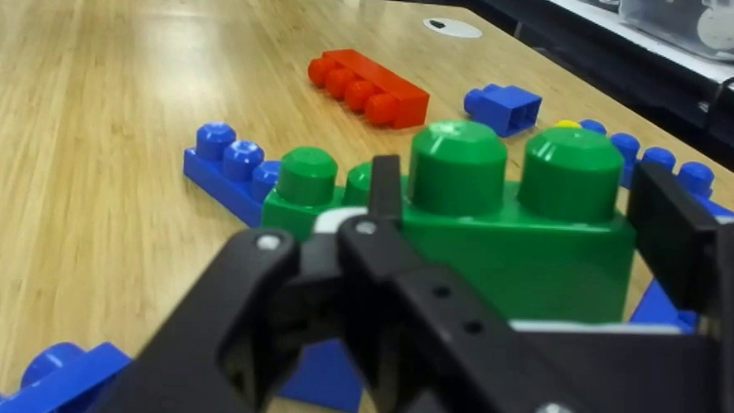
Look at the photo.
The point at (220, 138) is four centimetres above the work surface.
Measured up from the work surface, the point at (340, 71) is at three centimetres.
